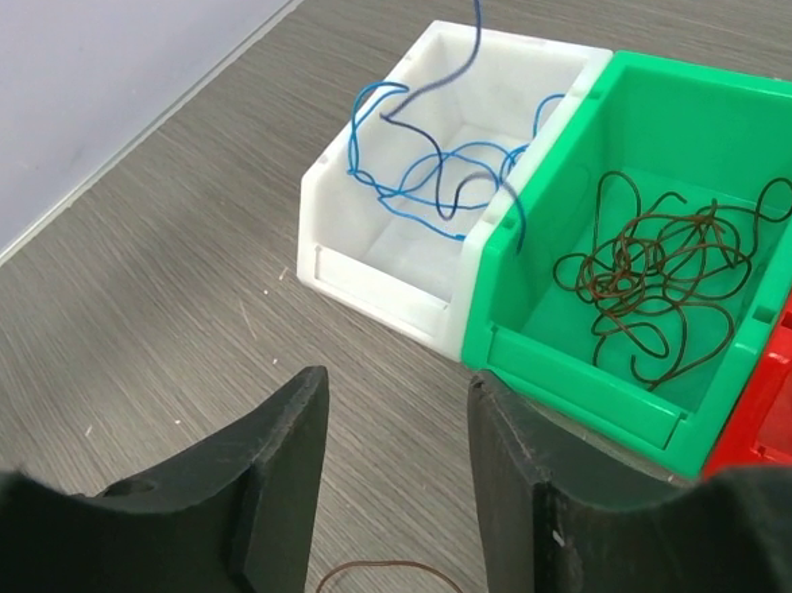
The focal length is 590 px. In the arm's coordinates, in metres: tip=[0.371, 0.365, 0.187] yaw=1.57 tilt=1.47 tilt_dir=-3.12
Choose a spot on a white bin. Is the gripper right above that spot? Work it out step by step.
White bin: pixel (410, 266)
Going straight down, the gripper lands at: (491, 530)
Gap right in the image: about -0.036 m
Gap up in the image: about 0.165 m
Image right, in the arm's axes = (cos(yaw), sin(yaw)) = (cos(1.57), sin(1.57)) = (0.001, 1.000)
Image up, in the arm's axes = (-sin(yaw), cos(yaw)) = (-1.000, 0.001)
Move = gap right * image right + gap up * image up = -0.036 * (0.001, 1.000) + 0.165 * (-1.000, 0.001) = (-0.165, -0.036) m
New position = tip + move = (0.371, 0.365) + (-0.165, -0.036) = (0.206, 0.329) m
Distance to move = sqrt((-0.165)^2 + (-0.036)^2) = 0.169 m
Lined up (within 0.02 m)? 0.169 >= 0.02, so no
